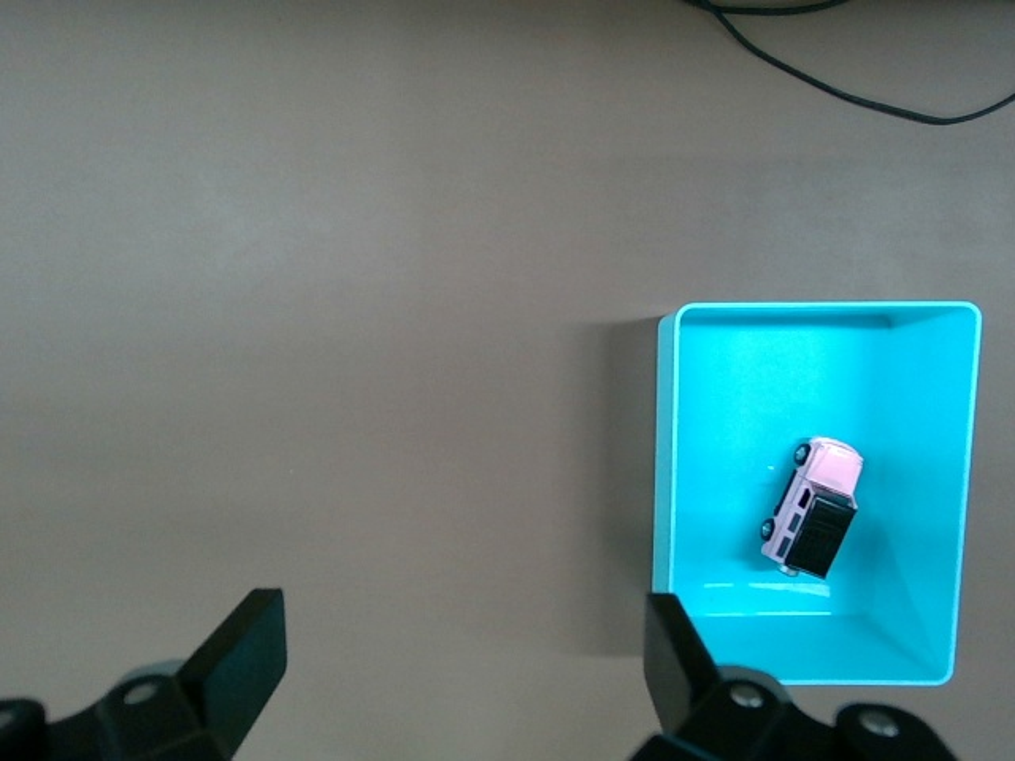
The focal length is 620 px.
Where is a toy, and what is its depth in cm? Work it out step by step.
Pixel: (804, 530)
Endpoints: (785, 571), (842, 443)
Apparent size = sqrt((842 - 785)**2 + (571 - 443)**2) = 140 px
Real size ~ 12.2 cm
Depth = focal length * real size / apparent size = 620 * 12.2 / 140 = 54.0 cm
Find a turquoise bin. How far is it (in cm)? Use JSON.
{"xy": [876, 376], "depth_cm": 54.0}
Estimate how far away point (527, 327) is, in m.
0.533
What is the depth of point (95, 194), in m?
0.527
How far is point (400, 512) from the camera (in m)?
0.561
